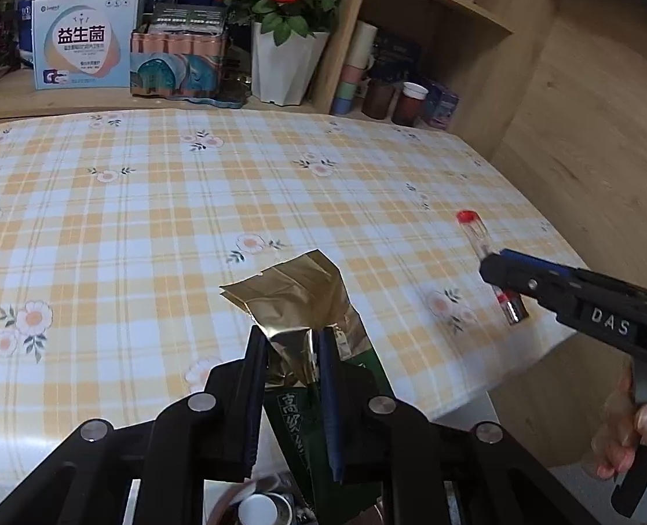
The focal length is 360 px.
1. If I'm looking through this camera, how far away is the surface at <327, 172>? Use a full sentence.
The surface at <327, 172> has a depth from the camera of 534mm.
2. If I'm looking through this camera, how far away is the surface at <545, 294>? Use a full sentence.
The surface at <545, 294> has a depth from the camera of 165mm.
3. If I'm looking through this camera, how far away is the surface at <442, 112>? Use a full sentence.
The surface at <442, 112> has a depth from the camera of 913mm.
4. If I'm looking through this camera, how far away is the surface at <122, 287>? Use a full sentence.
The surface at <122, 287> has a depth from the camera of 293mm.
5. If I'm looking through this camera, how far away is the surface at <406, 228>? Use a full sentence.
The surface at <406, 228> has a depth from the camera of 489mm.
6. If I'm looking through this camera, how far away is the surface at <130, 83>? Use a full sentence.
The surface at <130, 83> has a depth from the camera of 654mm.
